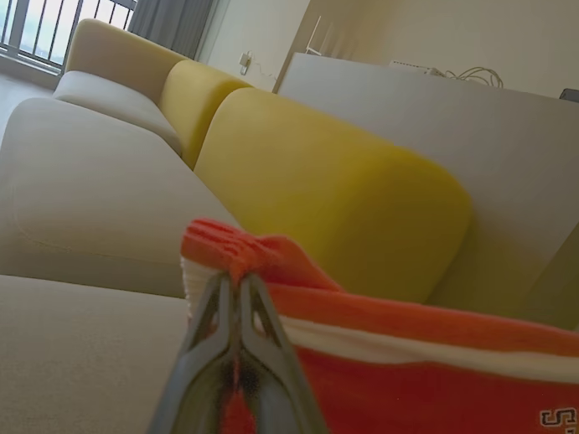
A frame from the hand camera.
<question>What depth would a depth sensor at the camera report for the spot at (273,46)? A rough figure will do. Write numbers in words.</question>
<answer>two hundred nineteen centimetres</answer>
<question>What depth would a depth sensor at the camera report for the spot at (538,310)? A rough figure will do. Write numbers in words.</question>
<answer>eighty-six centimetres</answer>
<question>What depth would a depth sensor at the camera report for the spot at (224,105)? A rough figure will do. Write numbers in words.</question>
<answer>one hundred sixty-eight centimetres</answer>
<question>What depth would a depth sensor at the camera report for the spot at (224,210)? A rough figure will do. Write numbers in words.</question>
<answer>one hundred eight centimetres</answer>
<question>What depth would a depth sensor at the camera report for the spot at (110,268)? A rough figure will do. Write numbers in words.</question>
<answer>sixty-five centimetres</answer>
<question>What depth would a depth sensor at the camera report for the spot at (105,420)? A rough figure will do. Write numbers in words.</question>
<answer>thirty centimetres</answer>
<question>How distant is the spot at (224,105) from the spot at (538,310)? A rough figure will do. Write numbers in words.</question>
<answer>one hundred twenty-eight centimetres</answer>
